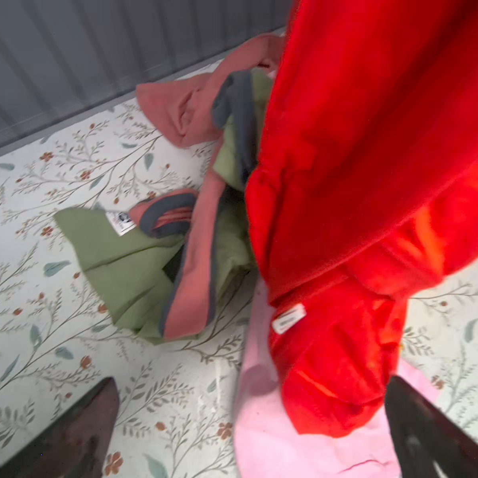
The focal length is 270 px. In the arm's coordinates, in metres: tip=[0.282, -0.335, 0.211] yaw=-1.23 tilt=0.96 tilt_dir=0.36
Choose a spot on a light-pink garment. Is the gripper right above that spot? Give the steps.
Light-pink garment: at (275, 452)
Spot straight below the gripper: (252, 395)
Offset right in the picture ≈ 0.020 m
Offset up in the picture ≈ -0.041 m
Picture right, in the arm's axes = (cos(yaw), sin(yaw)) = (cos(-1.23), sin(-1.23)) = (0.334, -0.942)
Picture up, in the arm's axes = (-sin(yaw), cos(yaw)) = (0.942, 0.334)
Move = offset right · picture right + offset up · picture up = 0.020 · (0.334, -0.942) + (-0.041) · (0.942, 0.334) = (-0.032, -0.033) m
Goal = tip + move = (0.282, -0.335) + (-0.032, -0.033) = (0.250, -0.368) m
Distance to move = √((-0.032)² + (-0.033)²) = 0.046 m
Lined up (within 0.02 m)? 0.046 ≥ 0.02, so no
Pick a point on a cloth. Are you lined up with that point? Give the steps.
Cloth: at (461, 118)
Spot straight below the gripper: (252, 395)
Offset right in the picture ≈ 0.068 m
Offset up in the picture ≈ 0.070 m
Picture right, in the arm's axes = (cos(yaw), sin(yaw)) = (cos(-1.23), sin(-1.23)) = (0.334, -0.942)
Picture up, in the arm's axes = (-sin(yaw), cos(yaw)) = (0.942, 0.334)
Move = offset right · picture right + offset up · picture up = 0.068 · (0.334, -0.942) + 0.070 · (0.942, 0.334) = (0.089, -0.041) m
Goal = tip + move = (0.282, -0.335) + (0.089, -0.041) = (0.371, -0.376) m
Distance to move = √(0.089² + (-0.041)²) = 0.098 m
Lined up (within 0.02 m)? 0.098 ≥ 0.02, so no
